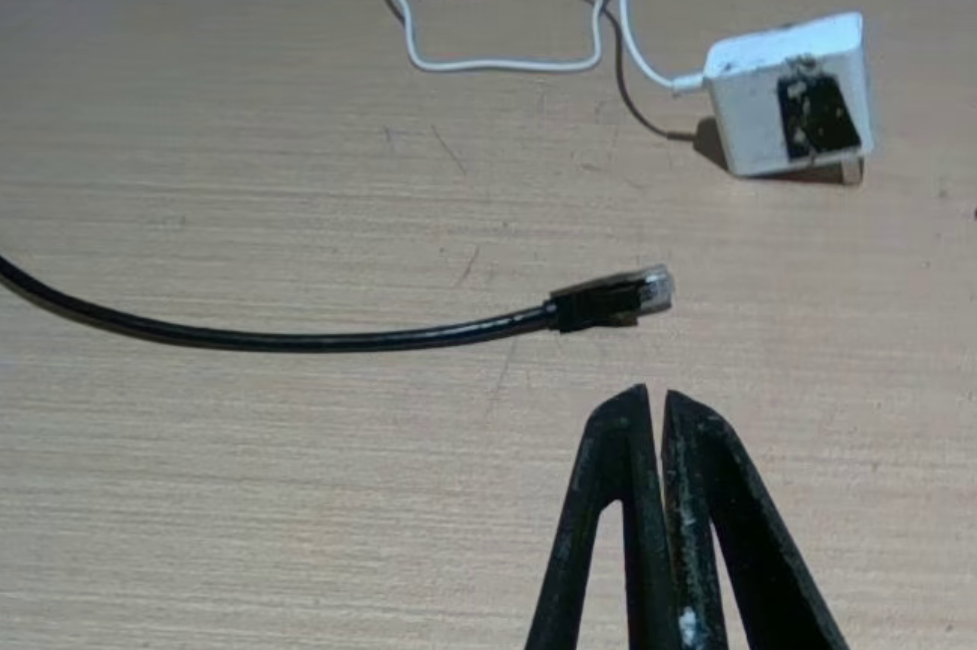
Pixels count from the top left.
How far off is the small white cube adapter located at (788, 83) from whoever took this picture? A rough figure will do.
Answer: 39 cm
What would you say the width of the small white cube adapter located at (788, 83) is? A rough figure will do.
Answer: 6 cm
